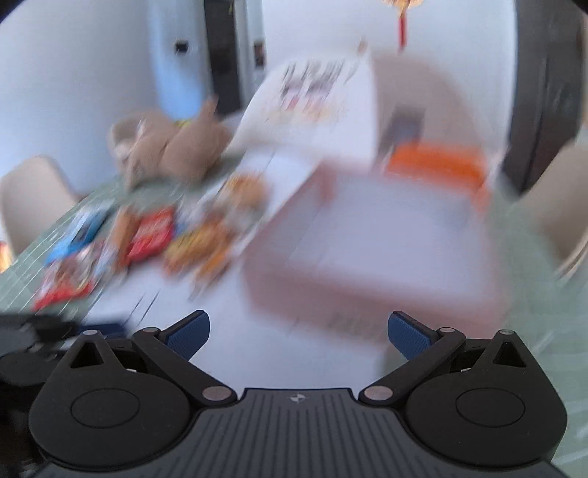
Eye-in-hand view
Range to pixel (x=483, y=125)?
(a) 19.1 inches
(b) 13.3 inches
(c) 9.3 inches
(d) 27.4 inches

a

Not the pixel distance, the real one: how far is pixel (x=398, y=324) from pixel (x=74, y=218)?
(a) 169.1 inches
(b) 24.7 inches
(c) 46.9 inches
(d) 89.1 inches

b

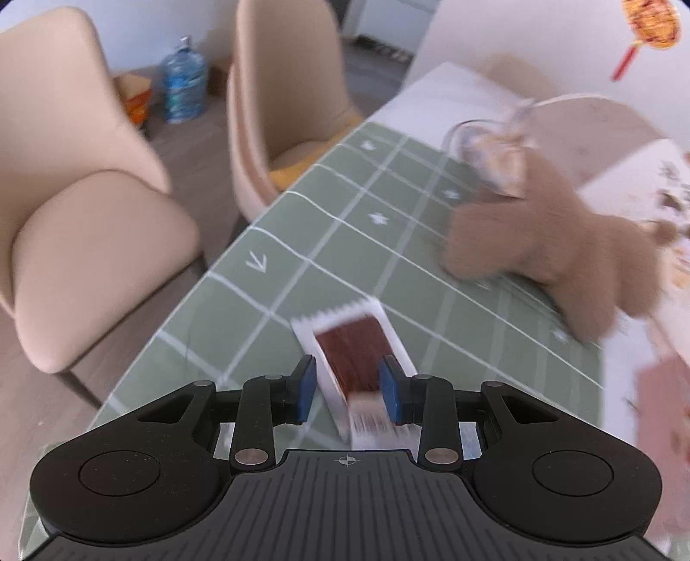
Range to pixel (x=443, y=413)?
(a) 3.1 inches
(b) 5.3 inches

a

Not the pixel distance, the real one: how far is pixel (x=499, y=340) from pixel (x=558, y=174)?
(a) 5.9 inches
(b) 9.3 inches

a

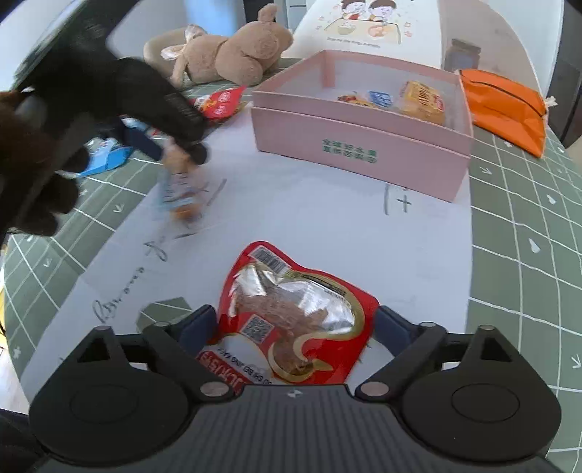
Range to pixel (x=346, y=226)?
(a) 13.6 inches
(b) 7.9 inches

b

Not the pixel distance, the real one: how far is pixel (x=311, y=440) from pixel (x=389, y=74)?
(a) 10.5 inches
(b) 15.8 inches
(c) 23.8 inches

b

